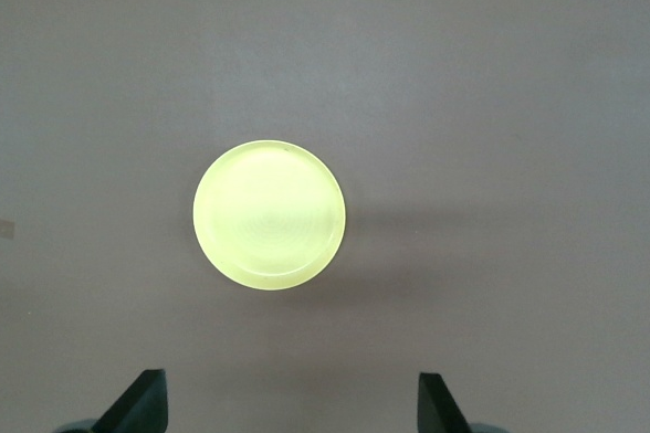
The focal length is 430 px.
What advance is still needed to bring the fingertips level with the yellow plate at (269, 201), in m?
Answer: Roughly 0.382 metres.
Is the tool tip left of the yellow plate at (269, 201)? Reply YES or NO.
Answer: NO
